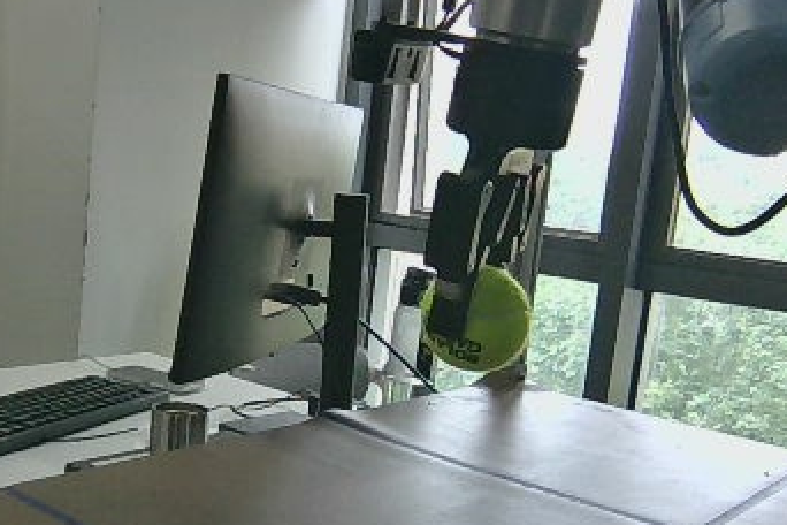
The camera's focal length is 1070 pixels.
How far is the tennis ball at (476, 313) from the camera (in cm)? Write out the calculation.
Actual size ≈ 5.0 cm
Endpoints: (476, 282), (476, 369)
Size in the image = 369 - 282 = 87 px
Distance = focal length · actual size / size in the image = 1070 · 5.0 / 87 = 61.5 cm
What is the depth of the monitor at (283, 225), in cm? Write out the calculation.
Actual size ≈ 31.1 cm
Endpoints: (263, 358), (304, 96)
Size in the image = √((304 - 263)² + (358 - 96)²) = 265 px
Distance = focal length · actual size / size in the image = 1070 · 31.1 / 265 = 125.6 cm
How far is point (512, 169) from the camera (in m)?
0.585
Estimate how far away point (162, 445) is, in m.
1.038
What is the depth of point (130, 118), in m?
2.512
